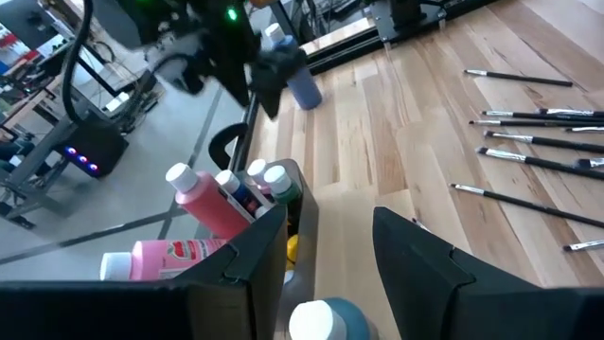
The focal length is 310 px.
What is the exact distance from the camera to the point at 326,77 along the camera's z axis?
66.9cm

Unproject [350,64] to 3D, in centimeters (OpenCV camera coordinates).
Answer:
(10.4, -22.5, 65.6)

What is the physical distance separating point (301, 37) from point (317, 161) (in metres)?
1.57

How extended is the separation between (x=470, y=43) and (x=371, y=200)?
1.141ft

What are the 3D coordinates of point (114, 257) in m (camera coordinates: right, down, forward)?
(-0.181, 0.084, 0.293)

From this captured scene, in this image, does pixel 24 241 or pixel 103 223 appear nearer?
pixel 103 223

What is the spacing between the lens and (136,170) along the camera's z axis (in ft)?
9.29

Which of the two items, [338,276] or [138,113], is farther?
[138,113]

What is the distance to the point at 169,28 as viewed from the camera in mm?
277

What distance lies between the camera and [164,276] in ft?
0.98

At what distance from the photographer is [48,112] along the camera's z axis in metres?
3.12

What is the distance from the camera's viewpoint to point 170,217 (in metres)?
2.09

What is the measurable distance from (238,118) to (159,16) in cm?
240.2

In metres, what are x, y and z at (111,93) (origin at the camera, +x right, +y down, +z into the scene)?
(-2.503, -1.006, 4.008)

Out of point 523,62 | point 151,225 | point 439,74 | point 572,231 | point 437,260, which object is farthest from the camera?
point 151,225

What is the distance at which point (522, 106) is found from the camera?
394 millimetres

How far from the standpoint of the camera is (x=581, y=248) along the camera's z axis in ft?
0.88

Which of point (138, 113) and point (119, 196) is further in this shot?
point (138, 113)

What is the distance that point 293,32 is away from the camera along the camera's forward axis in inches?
67.09

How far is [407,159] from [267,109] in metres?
0.20

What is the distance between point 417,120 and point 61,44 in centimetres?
422.3

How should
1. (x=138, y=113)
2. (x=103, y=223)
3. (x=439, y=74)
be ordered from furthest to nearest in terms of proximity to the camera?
(x=138, y=113)
(x=103, y=223)
(x=439, y=74)

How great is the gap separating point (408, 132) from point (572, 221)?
222mm
